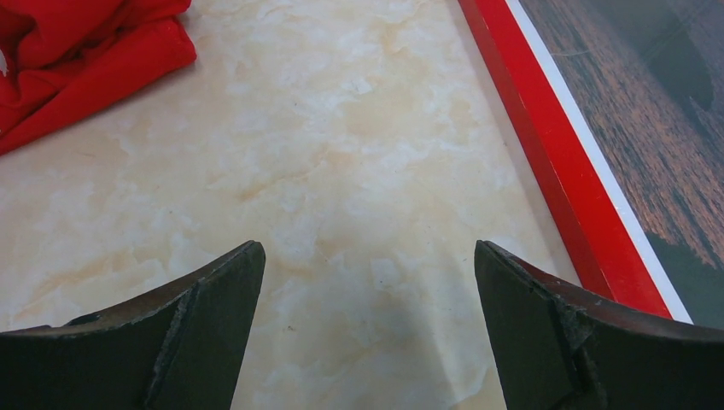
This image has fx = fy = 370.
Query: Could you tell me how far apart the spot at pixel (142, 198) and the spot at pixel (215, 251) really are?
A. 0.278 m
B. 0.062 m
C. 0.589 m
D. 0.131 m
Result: B.
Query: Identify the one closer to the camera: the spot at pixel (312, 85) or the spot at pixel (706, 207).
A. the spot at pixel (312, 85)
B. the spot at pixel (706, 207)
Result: B.
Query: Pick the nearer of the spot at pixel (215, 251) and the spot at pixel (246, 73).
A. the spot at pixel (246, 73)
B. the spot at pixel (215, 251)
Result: B.
